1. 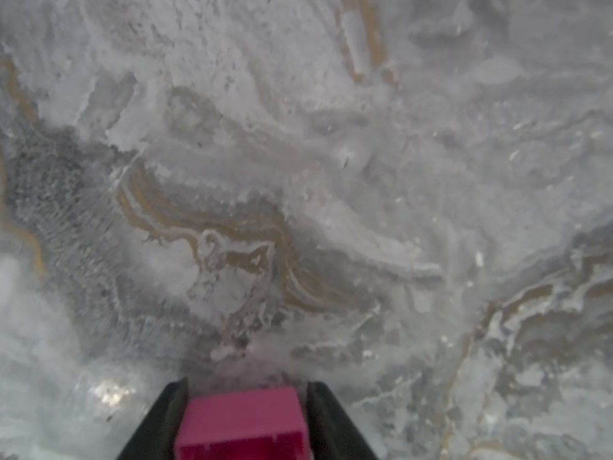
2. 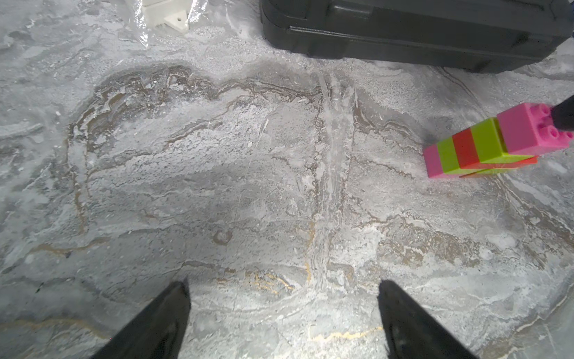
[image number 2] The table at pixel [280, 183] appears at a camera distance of 0.210 m.
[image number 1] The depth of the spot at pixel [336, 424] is 0.081 m.
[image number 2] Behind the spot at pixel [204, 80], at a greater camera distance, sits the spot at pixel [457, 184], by 0.047 m.
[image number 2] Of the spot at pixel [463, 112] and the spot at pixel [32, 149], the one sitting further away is the spot at pixel [463, 112].
